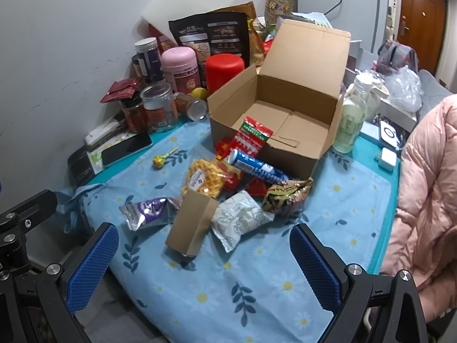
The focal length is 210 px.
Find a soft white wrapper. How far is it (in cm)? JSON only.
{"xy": [239, 219], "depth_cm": 31.3}
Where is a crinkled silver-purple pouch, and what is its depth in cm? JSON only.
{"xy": [150, 211], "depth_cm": 32.7}
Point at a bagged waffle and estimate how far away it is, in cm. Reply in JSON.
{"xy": [205, 181], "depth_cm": 37.6}
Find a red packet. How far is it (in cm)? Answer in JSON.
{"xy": [251, 134], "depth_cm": 36.0}
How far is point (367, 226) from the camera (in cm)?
29.3
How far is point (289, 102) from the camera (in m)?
0.528
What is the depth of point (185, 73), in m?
0.560
